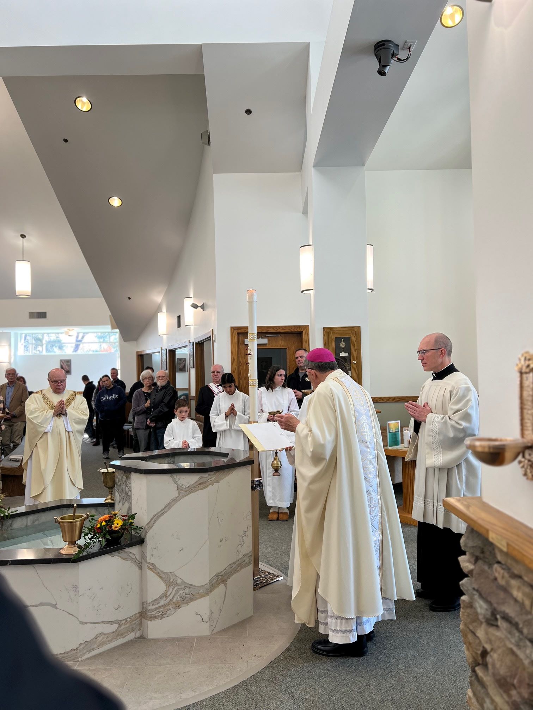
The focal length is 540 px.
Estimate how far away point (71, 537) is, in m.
2.912
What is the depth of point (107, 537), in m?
3.045
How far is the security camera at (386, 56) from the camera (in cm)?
325.8
